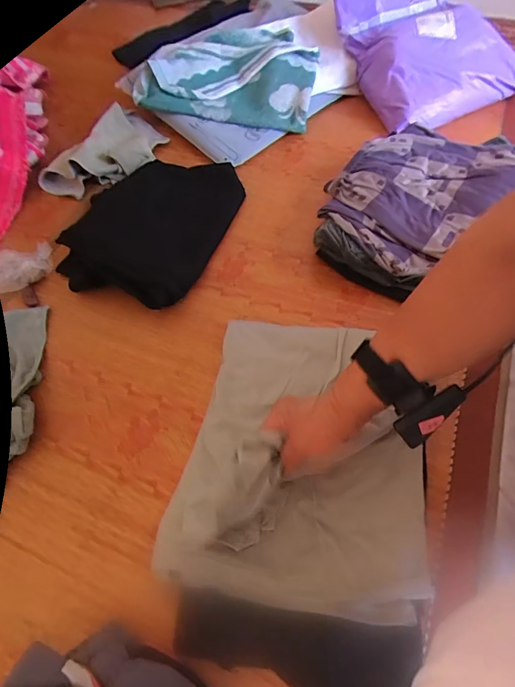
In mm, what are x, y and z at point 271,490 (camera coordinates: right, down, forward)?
(14, 146, 380)

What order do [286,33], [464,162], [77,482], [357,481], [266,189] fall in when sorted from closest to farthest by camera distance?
[357,481]
[77,482]
[464,162]
[266,189]
[286,33]

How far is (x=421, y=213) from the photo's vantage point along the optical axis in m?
0.584

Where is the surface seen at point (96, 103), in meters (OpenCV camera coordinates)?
(-0.399, -0.594, 0.951)

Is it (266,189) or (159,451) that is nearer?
(159,451)

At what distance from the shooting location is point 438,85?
2.351 feet

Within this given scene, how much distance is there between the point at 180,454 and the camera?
48.0cm

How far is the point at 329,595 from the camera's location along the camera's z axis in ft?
1.203

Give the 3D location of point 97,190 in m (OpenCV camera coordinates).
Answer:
(-0.316, -0.300, 0.755)

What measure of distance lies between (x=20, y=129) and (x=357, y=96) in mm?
715

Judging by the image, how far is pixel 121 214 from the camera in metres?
0.706

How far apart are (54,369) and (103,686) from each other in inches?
14.85

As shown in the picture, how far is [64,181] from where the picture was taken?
29.45 inches

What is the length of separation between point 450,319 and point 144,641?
0.418 m

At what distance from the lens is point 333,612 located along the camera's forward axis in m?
0.358

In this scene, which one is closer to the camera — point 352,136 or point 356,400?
point 356,400

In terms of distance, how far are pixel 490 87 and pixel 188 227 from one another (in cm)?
63.8

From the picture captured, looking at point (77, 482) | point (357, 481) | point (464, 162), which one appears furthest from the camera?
point (464, 162)

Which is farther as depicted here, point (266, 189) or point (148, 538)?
point (266, 189)

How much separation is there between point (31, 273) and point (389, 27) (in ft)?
2.711

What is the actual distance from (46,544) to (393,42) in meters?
0.977

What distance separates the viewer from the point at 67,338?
22.88 inches

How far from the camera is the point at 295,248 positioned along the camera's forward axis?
0.648 metres
